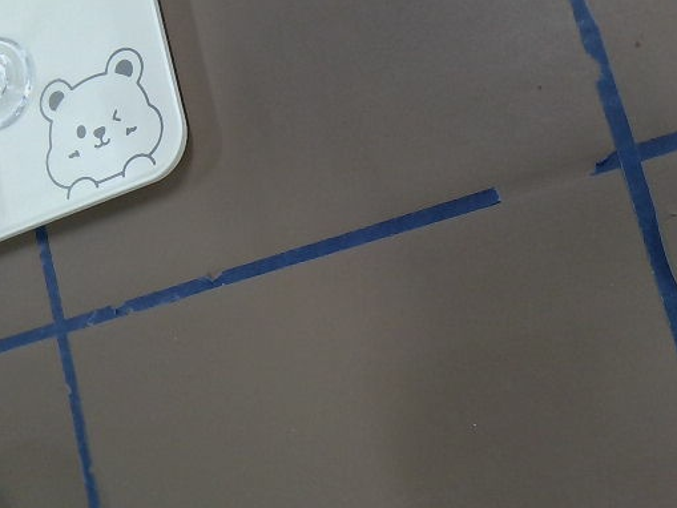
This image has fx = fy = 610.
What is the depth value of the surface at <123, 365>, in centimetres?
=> ~43.8 centimetres
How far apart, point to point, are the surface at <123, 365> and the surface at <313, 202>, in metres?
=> ~0.180 metres
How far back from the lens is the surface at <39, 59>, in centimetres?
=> ~47.4 centimetres
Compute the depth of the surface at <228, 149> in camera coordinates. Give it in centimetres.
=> ~41.6 centimetres
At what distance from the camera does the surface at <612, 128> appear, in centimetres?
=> ~33.3 centimetres
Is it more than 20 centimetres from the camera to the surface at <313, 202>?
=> yep
